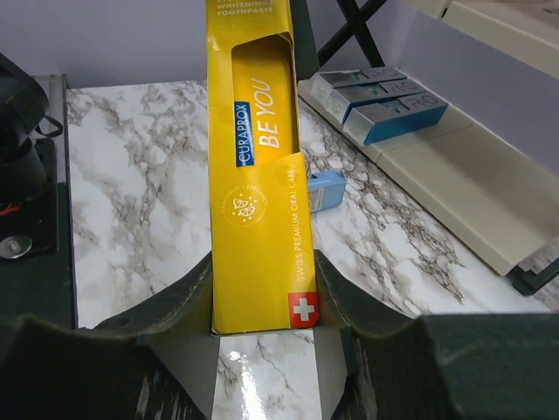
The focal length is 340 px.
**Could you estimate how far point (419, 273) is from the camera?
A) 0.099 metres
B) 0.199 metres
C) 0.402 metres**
C)

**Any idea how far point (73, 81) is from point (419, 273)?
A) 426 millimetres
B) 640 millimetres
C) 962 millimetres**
B)

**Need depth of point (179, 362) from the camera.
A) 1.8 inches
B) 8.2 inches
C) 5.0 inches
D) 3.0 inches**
D)

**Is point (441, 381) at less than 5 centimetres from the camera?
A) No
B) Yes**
B)

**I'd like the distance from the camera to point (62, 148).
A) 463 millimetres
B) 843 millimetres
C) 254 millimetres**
A)

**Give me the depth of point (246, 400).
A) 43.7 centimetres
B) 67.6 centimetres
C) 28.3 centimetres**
C)

